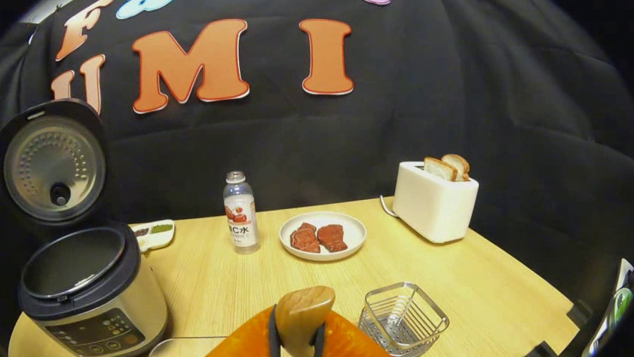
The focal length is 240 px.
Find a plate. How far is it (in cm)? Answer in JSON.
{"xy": [319, 217], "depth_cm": 63.7}
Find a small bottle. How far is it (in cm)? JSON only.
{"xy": [239, 195], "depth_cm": 48.0}
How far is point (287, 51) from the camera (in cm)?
57.4
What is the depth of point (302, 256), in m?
0.481
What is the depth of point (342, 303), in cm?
35.7
